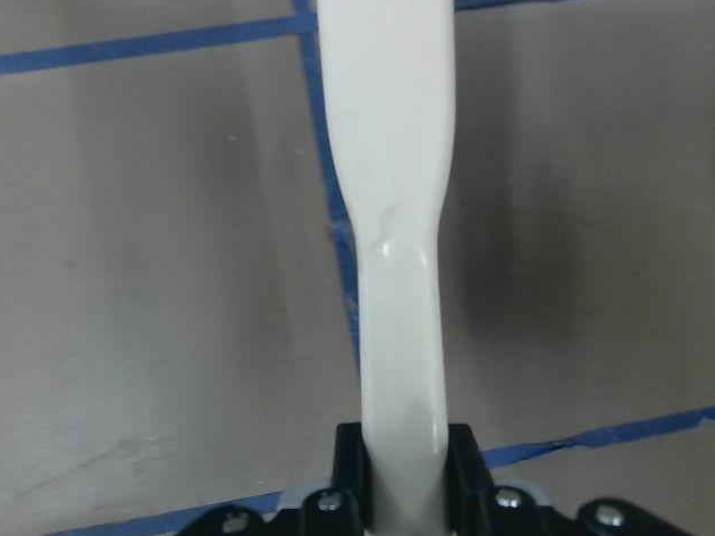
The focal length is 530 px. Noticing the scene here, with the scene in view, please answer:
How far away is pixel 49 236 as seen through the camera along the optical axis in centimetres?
26.6

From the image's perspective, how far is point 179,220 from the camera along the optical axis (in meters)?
0.270

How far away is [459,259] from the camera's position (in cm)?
27.7

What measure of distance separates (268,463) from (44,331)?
0.431ft

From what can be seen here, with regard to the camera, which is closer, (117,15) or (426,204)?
(426,204)

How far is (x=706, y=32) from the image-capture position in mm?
286

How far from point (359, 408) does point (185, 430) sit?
8.9 cm

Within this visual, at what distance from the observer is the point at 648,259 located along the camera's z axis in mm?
283

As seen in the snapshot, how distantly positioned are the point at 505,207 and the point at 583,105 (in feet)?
0.228

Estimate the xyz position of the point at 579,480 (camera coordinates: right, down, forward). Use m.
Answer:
(0.119, 0.114, 0.281)

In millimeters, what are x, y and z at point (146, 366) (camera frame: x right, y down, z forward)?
(-107, 50, 268)

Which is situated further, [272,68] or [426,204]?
[272,68]

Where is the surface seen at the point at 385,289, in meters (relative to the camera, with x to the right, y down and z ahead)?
(0.008, 0.006, 0.147)

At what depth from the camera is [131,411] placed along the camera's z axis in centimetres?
26.7

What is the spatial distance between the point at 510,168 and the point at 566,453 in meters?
0.155

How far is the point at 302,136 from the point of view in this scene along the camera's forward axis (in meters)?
0.274

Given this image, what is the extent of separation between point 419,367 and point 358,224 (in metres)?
0.043

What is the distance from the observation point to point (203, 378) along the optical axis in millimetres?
270

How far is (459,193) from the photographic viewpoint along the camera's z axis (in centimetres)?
27.7

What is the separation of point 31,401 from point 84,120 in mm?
144
